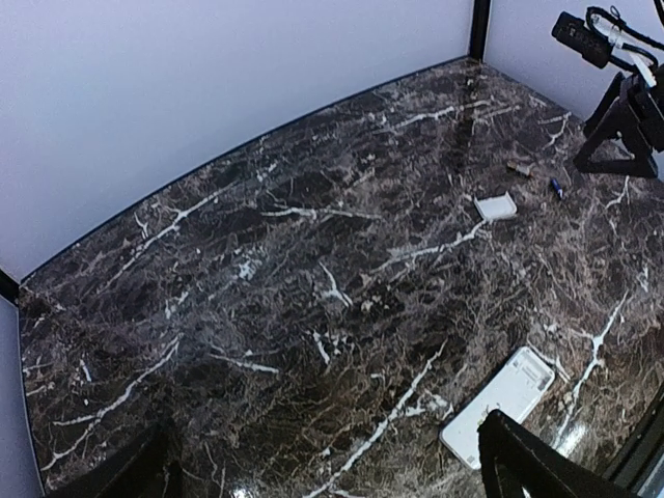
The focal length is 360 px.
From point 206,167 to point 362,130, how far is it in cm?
27.7

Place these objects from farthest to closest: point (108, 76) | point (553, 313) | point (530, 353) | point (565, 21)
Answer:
point (108, 76) > point (553, 313) > point (530, 353) > point (565, 21)

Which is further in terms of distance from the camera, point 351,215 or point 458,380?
point 351,215

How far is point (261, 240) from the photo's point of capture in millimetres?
474

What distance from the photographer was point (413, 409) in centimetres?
32.7

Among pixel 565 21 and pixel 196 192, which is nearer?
pixel 565 21

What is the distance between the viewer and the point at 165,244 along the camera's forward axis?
49.3 centimetres

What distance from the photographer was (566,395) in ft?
0.994

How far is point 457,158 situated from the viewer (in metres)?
0.528

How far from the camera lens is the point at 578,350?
0.329 metres

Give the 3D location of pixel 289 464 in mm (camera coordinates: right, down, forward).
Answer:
(-33, 211, 308)

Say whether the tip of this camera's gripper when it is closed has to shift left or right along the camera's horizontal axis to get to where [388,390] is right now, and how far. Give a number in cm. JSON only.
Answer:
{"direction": "right", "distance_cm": 6.4}

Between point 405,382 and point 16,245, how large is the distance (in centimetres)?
66.9

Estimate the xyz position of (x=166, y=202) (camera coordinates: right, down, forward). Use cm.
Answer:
(-25.8, -7.8, 54.4)

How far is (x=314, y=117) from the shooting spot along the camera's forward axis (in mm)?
628

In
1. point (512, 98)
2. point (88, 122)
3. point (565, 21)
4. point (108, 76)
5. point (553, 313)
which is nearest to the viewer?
point (565, 21)

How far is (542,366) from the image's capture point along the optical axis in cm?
31.6

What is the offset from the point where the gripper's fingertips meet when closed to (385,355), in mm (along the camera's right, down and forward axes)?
(64, 58, 273)

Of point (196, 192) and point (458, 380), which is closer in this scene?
point (458, 380)

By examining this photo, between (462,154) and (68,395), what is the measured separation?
684 mm

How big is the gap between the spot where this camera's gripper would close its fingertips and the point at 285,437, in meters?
0.272

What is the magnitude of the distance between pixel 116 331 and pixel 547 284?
1.843 feet

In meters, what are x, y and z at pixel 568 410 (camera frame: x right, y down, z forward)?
(0.263, 0.172, 0.294)

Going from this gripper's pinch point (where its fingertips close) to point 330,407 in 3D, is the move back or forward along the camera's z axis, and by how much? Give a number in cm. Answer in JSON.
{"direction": "forward", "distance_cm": 24.7}

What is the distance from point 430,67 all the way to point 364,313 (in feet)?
2.154

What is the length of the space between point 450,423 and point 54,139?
64.3cm

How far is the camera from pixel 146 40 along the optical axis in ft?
1.356
